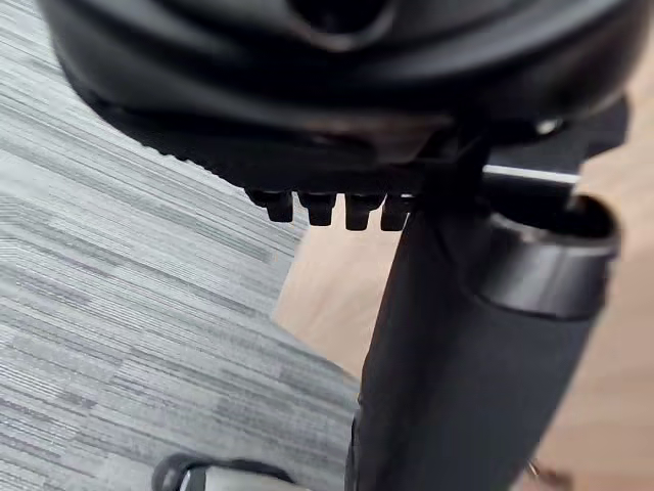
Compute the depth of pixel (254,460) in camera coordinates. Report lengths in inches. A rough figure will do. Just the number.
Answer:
18
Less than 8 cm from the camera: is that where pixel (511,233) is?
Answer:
Yes.
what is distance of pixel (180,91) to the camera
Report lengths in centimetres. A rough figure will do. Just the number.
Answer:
4
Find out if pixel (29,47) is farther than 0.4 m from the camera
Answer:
Yes.
